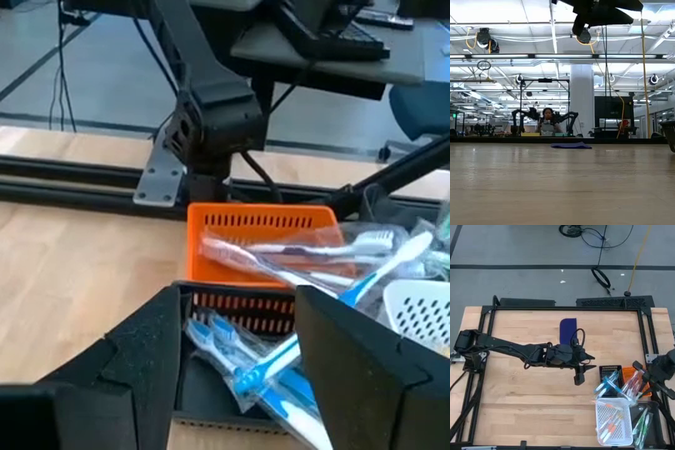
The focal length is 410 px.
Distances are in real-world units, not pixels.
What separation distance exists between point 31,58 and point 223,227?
3.272 metres

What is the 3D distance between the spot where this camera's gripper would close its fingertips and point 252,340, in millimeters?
228

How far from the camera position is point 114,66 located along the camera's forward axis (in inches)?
116.71

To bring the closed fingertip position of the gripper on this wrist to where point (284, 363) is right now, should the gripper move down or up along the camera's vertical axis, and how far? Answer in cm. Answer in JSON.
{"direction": "down", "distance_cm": 8.0}

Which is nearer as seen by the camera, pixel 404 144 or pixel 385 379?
pixel 385 379

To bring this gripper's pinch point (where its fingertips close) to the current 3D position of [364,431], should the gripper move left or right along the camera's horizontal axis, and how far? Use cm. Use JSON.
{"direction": "right", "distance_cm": 2.2}

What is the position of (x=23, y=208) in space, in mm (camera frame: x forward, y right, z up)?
(476, -246, 21)

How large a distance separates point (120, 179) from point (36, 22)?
4038 mm

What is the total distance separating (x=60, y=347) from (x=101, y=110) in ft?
7.599

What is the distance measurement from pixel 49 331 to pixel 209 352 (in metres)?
0.149

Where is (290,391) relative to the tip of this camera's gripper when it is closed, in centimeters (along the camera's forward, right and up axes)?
(16.8, 4.1, -9.4)

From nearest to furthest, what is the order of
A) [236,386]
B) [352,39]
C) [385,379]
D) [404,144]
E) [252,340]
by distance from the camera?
[385,379] → [236,386] → [252,340] → [352,39] → [404,144]

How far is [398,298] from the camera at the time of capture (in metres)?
0.328

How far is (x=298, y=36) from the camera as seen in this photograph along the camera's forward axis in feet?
2.485

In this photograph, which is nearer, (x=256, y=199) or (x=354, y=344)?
(x=354, y=344)

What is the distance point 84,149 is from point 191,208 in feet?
0.827

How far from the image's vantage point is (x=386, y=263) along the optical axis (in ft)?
1.091

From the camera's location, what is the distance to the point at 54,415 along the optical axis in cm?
3.5

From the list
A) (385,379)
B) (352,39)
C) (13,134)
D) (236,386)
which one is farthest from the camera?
(352,39)

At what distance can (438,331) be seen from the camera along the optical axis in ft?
1.149

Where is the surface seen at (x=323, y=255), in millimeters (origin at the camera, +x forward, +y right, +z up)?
(358, 84, -27)

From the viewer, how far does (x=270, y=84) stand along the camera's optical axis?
2.614 ft

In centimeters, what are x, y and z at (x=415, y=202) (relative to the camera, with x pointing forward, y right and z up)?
(51.3, 23.3, 2.7)

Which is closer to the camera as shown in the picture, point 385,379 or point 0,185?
point 385,379

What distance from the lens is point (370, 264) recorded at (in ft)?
1.106

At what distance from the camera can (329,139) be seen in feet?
7.823

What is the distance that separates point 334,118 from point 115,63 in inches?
65.34
